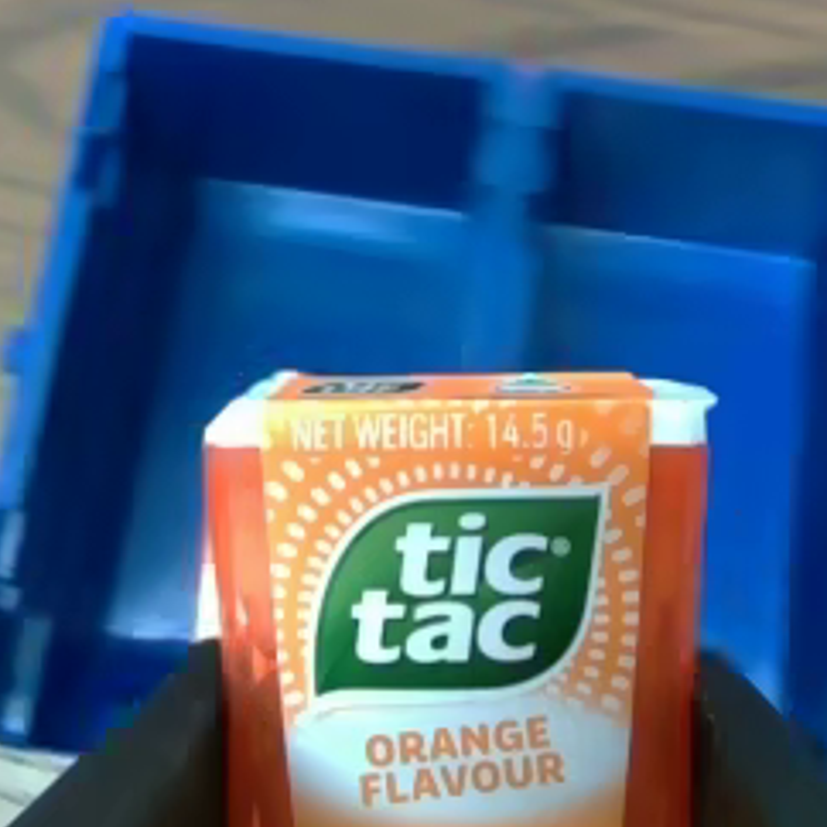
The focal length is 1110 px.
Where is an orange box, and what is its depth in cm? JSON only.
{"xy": [456, 514], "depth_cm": 7.9}
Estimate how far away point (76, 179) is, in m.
0.249
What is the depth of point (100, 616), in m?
0.292
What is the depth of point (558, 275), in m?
0.323
